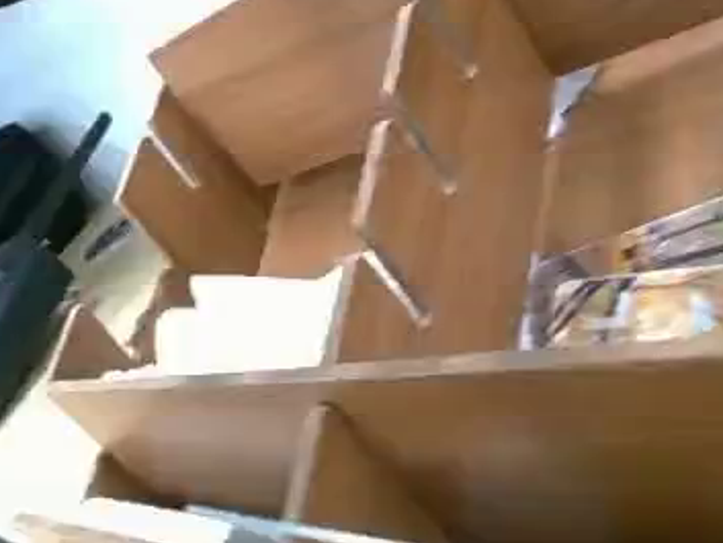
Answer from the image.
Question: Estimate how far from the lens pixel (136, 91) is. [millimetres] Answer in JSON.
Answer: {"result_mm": 672}

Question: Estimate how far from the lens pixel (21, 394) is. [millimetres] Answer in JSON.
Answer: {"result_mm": 477}

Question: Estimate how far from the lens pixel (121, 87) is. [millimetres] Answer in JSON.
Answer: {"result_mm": 672}

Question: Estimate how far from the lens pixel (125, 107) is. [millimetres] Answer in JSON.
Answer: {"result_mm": 685}

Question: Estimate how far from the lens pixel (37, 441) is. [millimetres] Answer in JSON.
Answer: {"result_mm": 415}

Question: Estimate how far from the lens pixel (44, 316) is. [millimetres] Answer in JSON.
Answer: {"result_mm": 512}

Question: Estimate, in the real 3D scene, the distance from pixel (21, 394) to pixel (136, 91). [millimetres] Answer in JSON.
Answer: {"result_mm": 284}

